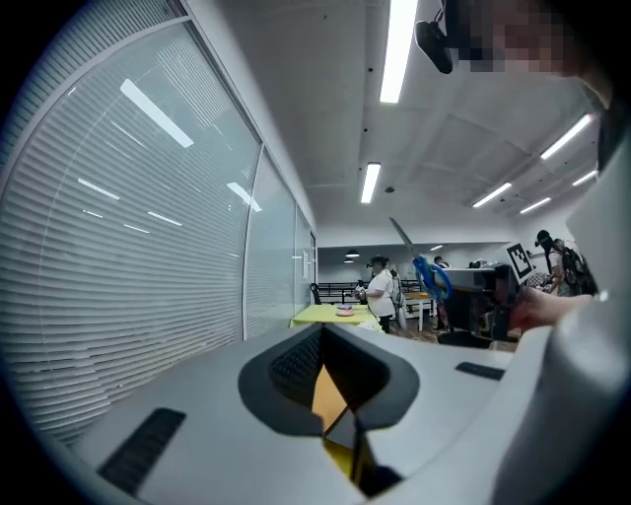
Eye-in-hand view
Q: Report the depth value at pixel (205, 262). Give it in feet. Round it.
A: 2 ft
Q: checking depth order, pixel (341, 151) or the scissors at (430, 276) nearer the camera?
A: the scissors at (430, 276)
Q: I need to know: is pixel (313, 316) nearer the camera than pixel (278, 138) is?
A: no
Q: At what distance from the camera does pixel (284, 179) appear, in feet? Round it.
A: 5 ft
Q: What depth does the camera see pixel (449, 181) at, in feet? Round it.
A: 11 ft
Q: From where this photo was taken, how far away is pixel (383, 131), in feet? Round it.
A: 7 ft
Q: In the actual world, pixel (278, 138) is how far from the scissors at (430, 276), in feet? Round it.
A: 6 ft
